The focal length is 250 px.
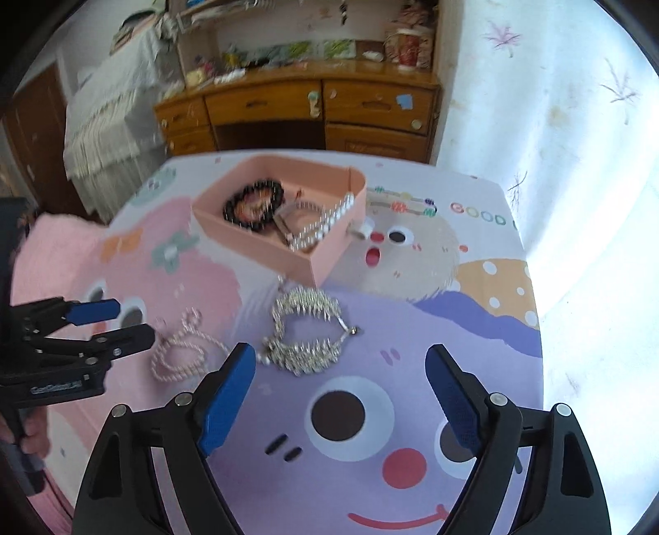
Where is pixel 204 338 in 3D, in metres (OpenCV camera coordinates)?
(-0.126, 0.052, 0.209)

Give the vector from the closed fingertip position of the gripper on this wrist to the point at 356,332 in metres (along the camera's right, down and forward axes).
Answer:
(0.012, 0.005, 0.081)

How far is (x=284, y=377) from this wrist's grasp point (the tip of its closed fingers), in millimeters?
87

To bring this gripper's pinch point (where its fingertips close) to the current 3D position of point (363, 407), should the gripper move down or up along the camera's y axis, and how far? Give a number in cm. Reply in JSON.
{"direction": "down", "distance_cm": 5.9}

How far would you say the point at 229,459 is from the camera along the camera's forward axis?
0.496 feet

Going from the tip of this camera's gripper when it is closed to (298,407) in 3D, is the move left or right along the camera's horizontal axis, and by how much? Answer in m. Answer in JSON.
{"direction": "left", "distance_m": 0.033}

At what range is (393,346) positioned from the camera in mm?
204

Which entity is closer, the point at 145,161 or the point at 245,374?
the point at 245,374

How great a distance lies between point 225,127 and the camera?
34.25 inches

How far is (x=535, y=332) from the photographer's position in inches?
7.88

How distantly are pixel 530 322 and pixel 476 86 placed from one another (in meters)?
0.363

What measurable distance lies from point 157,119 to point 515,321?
4.752ft

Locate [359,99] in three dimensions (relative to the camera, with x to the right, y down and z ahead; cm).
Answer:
(5.9, -55.8, 62.9)

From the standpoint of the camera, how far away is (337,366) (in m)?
0.196

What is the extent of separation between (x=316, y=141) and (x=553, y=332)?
97.8 centimetres

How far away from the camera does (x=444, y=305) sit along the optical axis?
22.3 cm

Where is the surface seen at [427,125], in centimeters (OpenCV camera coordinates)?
(26.8, -48.2, 63.8)

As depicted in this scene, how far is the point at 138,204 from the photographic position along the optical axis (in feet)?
1.143

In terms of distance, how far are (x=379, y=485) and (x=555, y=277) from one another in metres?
0.251

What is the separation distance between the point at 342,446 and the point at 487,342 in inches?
6.06

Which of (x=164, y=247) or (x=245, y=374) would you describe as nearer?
(x=245, y=374)

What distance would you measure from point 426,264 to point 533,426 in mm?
208

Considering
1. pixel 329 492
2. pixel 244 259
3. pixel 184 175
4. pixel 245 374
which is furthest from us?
pixel 184 175

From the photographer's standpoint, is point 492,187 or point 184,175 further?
point 184,175

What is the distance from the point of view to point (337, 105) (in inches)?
26.06

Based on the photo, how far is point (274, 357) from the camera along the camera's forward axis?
0.639 ft

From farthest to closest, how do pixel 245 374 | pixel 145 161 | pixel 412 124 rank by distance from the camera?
1. pixel 145 161
2. pixel 412 124
3. pixel 245 374
